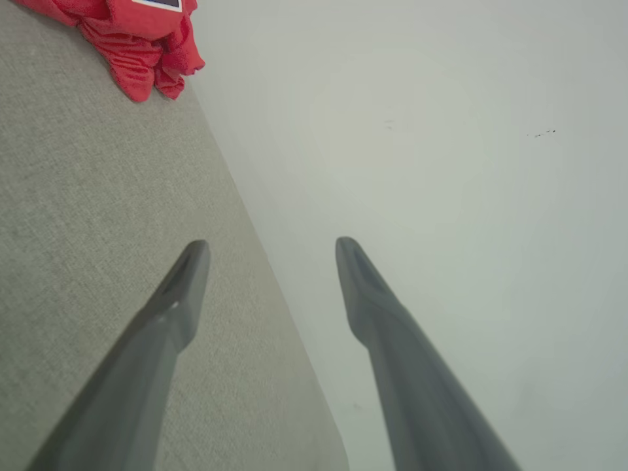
- In the actual world, the spot at pixel <16, 309> is how far from the spot at pixel <269, 108>, in cm? Answer in JSON.
- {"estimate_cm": 52.3}
- Can you measure the spot at pixel <43, 301> to the spot at pixel <76, 124>, in cm? Answer in JSON.
- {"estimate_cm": 10.8}
- Which has more distance from the camera: the spot at pixel <76, 124> or the spot at pixel <16, 309>? Answer in JSON.
- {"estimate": "spot at pixel <76, 124>"}
- Say how far the spot at pixel <235, 323> is from the spot at pixel <573, 390>. [cm] Answer in JSON.
- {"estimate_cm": 101.6}
- Please tell me whether the spot at pixel <57, 200> or the spot at pixel <573, 390> is farther from the camera. Answer in JSON.
- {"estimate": "spot at pixel <573, 390>"}
- Say the depth of the spot at pixel <43, 301>. [cm] Answer in JSON.
- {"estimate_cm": 14.0}
- please estimate depth for the spot at pixel <269, 108>
[cm] Answer in JSON.
- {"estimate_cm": 57.6}
